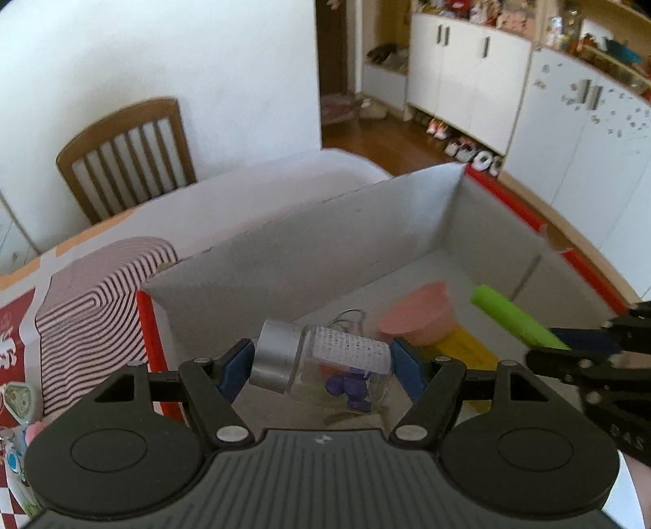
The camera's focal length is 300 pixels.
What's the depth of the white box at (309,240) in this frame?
0.211 meters.
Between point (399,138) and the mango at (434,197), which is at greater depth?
Not visible.
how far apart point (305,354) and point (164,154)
1.014 meters.
